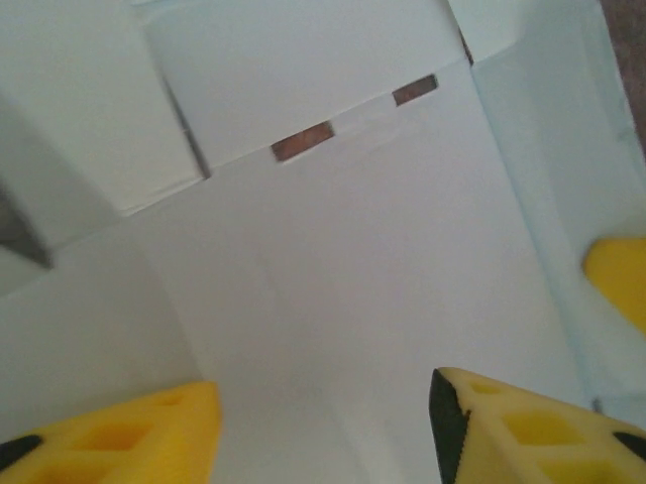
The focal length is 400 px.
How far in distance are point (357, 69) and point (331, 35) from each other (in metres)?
0.01

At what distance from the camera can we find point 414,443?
0.13 metres

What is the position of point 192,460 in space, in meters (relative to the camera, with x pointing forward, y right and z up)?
(0.080, -0.025, -0.044)

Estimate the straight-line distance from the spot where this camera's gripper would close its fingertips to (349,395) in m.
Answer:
0.03

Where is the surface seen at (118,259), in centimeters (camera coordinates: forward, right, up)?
(8.9, -4.5, -0.4)

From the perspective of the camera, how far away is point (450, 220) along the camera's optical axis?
13.5cm

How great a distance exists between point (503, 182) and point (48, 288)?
145 mm

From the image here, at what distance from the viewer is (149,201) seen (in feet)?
0.30

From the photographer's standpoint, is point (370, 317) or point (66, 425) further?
point (370, 317)

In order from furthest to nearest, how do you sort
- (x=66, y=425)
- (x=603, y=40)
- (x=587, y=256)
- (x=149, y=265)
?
(x=603, y=40) → (x=587, y=256) → (x=149, y=265) → (x=66, y=425)

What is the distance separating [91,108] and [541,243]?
160mm

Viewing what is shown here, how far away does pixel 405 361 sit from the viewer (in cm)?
12.7

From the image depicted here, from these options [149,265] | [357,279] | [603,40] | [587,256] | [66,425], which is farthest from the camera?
[603,40]

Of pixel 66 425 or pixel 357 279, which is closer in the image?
pixel 66 425

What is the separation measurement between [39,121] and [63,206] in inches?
0.71

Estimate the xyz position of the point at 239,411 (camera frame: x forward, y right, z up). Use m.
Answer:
(0.102, -0.020, -0.044)

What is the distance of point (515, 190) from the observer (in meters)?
0.15

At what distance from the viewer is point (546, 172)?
0.16m

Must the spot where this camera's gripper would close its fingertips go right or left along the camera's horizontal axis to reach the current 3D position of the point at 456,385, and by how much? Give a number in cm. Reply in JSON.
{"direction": "right", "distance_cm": 2.7}

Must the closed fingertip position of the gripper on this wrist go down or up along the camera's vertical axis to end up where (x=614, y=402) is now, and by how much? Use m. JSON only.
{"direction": "down", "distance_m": 0.039}

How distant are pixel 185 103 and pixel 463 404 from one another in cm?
9.0

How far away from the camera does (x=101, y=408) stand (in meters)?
0.09

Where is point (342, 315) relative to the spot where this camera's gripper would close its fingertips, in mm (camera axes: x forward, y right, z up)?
(22, 6, 14)

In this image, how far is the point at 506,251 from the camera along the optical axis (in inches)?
5.85

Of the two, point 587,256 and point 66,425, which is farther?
point 587,256

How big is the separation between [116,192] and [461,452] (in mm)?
91

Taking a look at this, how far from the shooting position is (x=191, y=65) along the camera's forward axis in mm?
96
